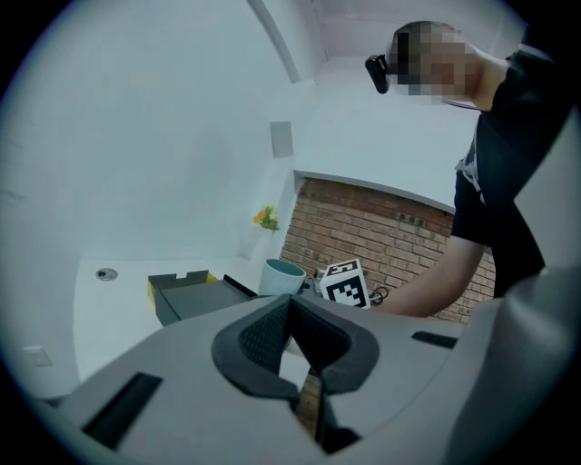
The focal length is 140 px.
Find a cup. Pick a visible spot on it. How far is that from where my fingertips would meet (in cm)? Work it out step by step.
Where the fingertips would meet: pixel (299, 294), depth ≈ 11.0 cm
Cup: pixel (283, 276), depth ≈ 21.1 cm
Ahead = object depth - fingertip depth = 21.1 - 11.0 = 10.1 cm
Right of the fingertips ≈ -1.8 cm
Down from the fingertips ≈ 1.8 cm
Total distance = √(ahead² + right² + down²) = √(10.1² + (-1.8)² + 1.8²) = 10.4 cm
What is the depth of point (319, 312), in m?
0.078
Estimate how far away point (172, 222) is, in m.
0.436
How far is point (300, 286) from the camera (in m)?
0.243
